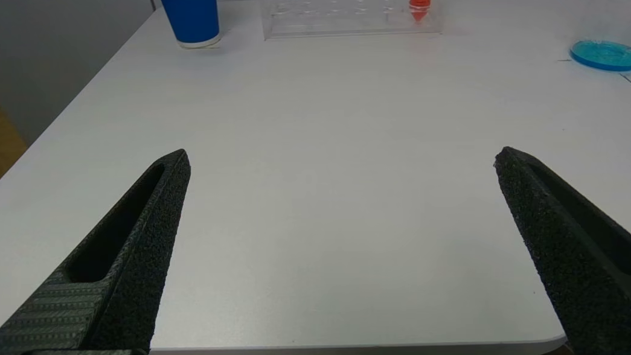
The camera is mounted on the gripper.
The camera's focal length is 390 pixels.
The depth at pixel (75,195) is 319 mm.
Measured point to point, pixel (75,195) and pixel (444,313) are 295 mm apart.
Seen from the camera, pixel (444,313) lies at a depth of 229 mm.
The distance from pixel (550,267) to pixel (366,8) is 521 mm.
Looking through the camera, pixel (550,267) is about 94 mm away.
Relative to the camera, pixel (555,290) sits at a depth of 92 mm.
Pixel (285,175) is at a depth of 323 mm.
From where the picture was taken, pixel (366,8) is about 544 mm away.
